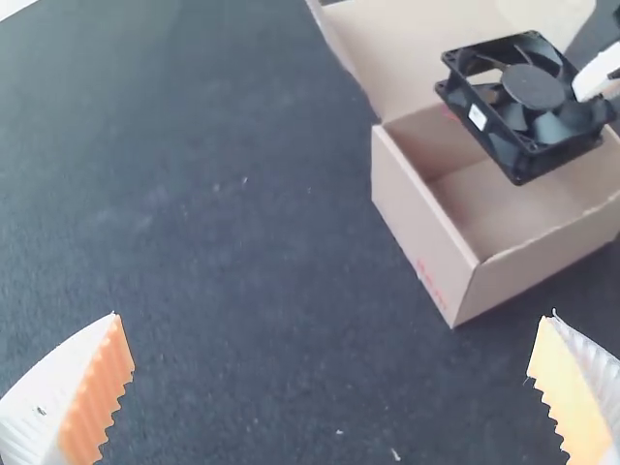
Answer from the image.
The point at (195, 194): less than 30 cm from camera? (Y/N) N.
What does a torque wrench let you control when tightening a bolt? How much turning force is applied.
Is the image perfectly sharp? No, it's a bit soft.
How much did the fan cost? The photo can't tell me that.
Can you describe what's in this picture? A black cooling fan is held over an open cardboard box on a dark surface, with two ridged gripper fingers showing at the bottom corners.
